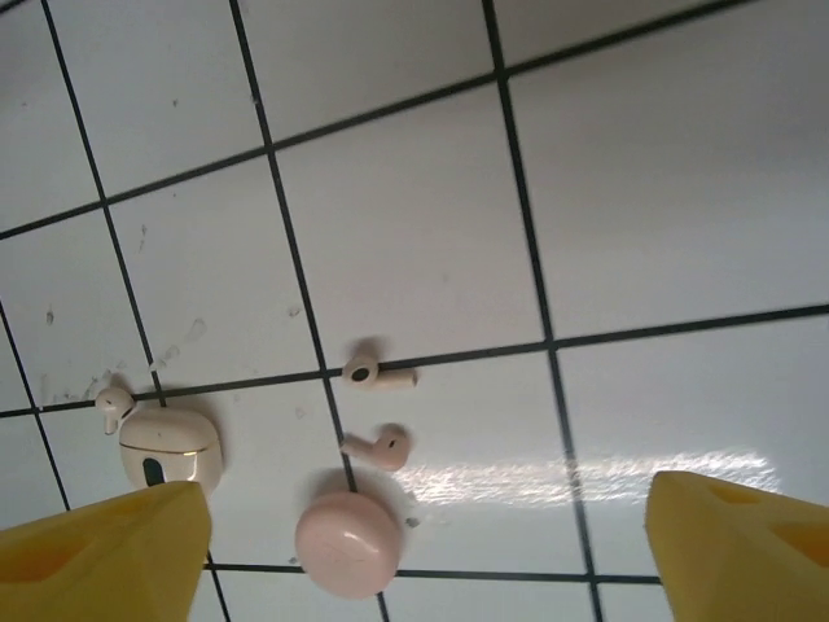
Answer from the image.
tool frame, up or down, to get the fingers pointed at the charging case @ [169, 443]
down
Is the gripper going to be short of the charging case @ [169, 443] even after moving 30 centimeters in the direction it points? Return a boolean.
false
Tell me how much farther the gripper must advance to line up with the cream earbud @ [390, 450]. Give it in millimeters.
103
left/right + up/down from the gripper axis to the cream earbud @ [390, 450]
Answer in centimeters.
1.3 to the left, 7.7 down
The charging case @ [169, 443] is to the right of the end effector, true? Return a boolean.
false
